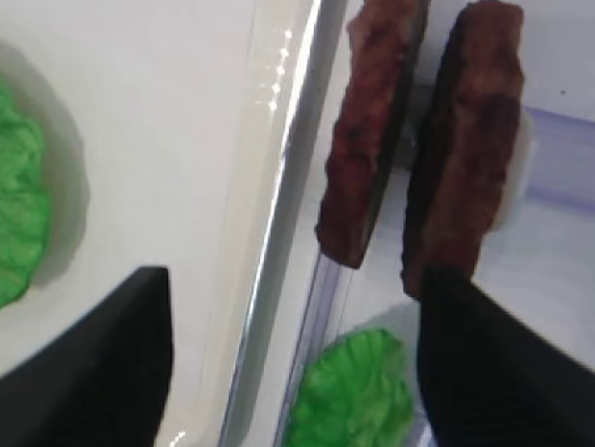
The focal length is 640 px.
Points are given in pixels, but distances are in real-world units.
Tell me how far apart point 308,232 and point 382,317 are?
0.047m

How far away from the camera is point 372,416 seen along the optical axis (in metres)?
0.241

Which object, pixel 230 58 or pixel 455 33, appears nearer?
pixel 455 33

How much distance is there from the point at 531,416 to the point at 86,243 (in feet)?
0.762

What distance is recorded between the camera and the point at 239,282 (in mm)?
270

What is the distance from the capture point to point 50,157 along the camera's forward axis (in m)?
0.266

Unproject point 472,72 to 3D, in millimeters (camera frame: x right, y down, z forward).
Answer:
(42, -37, 154)

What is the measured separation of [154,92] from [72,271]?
0.283 feet

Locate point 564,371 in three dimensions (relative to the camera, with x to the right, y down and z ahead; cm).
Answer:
(3.4, 1.9, 8.4)

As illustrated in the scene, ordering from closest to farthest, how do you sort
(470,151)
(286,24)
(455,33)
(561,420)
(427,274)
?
(561,420) < (427,274) < (470,151) < (455,33) < (286,24)

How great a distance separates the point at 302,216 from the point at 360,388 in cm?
7.1

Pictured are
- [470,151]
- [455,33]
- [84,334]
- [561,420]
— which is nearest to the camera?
[561,420]

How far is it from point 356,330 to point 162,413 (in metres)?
0.165

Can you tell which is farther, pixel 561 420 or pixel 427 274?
pixel 427 274

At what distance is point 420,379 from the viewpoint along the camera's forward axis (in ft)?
0.395

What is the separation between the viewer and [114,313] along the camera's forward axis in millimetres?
98

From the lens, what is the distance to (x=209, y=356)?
281mm

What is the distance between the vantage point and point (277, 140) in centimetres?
25.2

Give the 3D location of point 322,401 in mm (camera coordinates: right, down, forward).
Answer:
(10, 71, 266)

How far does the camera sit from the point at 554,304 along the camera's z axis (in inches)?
10.11

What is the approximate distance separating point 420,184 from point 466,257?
38 millimetres

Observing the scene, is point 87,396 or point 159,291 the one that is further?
point 159,291

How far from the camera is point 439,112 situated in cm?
18.4
